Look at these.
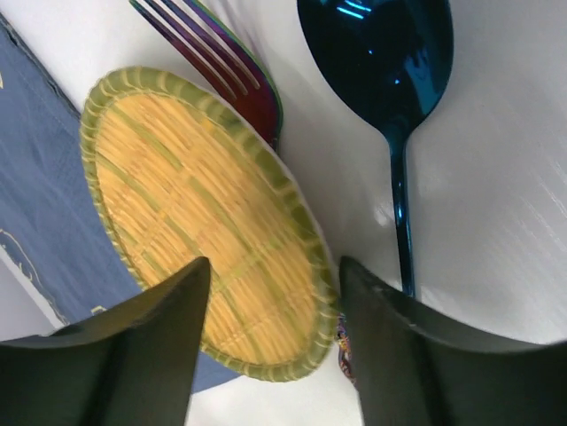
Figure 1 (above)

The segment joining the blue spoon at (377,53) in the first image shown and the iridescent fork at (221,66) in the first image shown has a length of 68 millimetres.
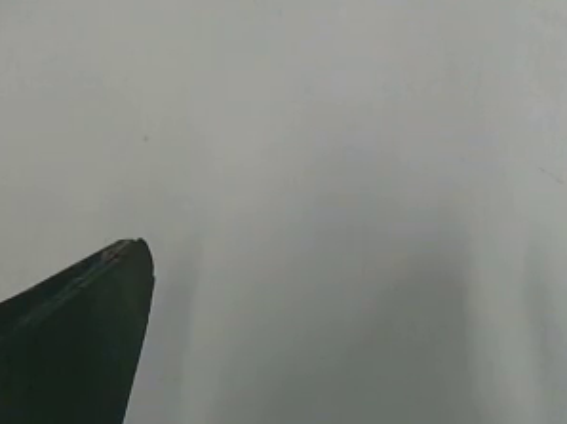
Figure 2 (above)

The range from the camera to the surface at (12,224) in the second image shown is 213 millimetres.
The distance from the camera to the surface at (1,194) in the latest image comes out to 217 millimetres.
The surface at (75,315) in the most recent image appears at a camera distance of 118 millimetres.
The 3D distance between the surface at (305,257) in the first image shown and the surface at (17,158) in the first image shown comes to 350 millimetres.
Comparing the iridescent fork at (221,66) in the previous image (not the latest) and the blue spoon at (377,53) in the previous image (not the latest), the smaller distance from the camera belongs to the blue spoon.
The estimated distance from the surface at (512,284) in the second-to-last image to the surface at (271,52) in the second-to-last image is 113 millimetres.
